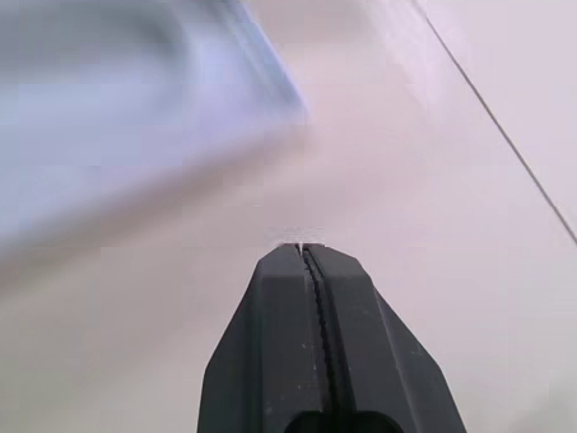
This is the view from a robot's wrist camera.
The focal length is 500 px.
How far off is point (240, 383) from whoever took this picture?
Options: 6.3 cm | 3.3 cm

6.3 cm

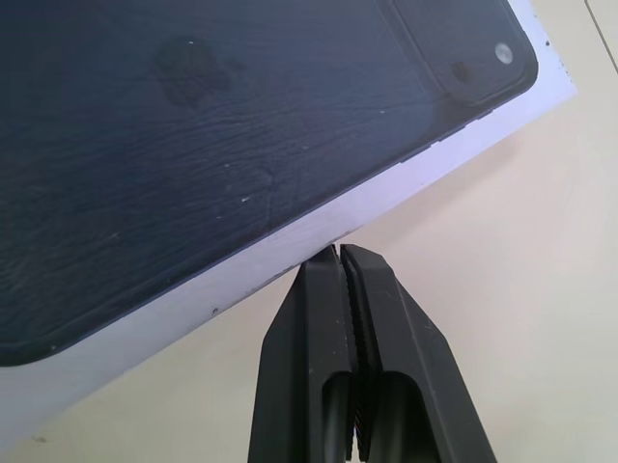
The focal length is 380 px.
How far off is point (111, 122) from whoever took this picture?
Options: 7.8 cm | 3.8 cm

7.8 cm

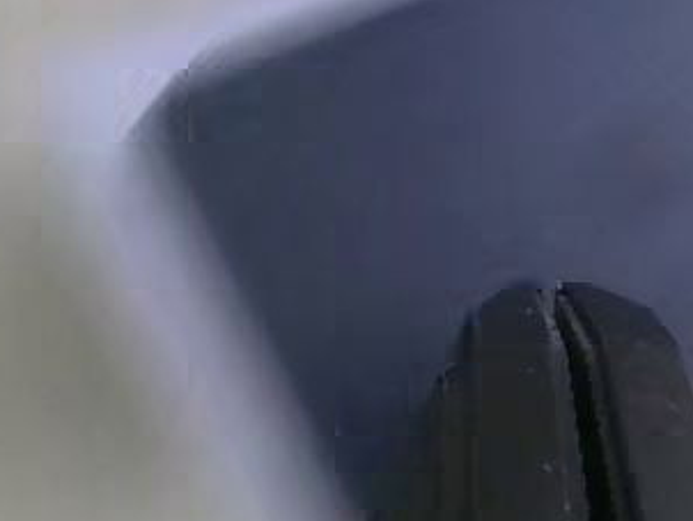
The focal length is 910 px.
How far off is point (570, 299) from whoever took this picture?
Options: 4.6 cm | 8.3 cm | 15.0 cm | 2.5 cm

8.3 cm

